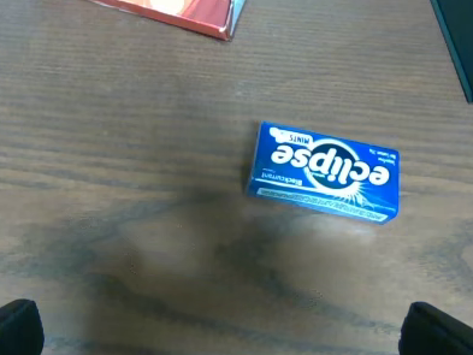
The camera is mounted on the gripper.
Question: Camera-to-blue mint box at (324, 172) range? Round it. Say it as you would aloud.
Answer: Twenty centimetres.

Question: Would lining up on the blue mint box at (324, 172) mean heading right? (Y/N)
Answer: Y.

